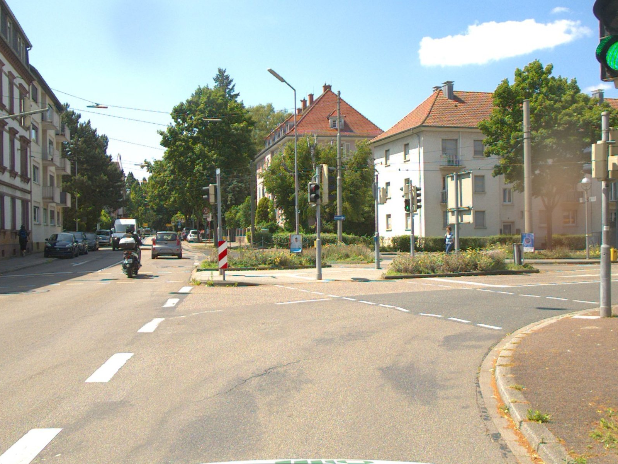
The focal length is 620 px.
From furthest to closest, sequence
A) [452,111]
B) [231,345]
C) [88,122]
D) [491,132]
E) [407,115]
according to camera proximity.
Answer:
[88,122], [407,115], [452,111], [491,132], [231,345]

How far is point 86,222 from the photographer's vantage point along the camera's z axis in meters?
64.8

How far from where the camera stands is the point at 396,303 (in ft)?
41.9

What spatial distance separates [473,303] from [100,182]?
5703 centimetres

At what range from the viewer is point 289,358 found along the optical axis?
291 inches

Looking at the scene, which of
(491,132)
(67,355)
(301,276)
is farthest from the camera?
(491,132)

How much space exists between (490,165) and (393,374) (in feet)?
165

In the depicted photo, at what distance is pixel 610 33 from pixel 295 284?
1358 centimetres

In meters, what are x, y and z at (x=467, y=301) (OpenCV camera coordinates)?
(3.40, 1.41, 13.49)

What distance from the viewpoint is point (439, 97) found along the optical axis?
5719cm

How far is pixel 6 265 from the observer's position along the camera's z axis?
94.9ft

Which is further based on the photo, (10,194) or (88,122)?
(88,122)

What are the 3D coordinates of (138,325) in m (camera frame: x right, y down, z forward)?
(-2.70, 1.41, 9.82)

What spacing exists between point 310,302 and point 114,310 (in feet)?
13.1

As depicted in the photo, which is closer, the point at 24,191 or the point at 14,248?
the point at 14,248

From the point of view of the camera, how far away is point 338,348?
8.06 metres

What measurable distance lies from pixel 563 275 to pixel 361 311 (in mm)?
11988

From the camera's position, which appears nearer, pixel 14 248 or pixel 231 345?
pixel 231 345

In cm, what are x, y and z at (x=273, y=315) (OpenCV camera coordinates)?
(-63, 141, 1104)

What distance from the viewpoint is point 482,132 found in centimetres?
4495

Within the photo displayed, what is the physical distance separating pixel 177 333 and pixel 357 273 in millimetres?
13005

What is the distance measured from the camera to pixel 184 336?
896 cm

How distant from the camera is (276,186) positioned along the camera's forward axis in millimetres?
54150
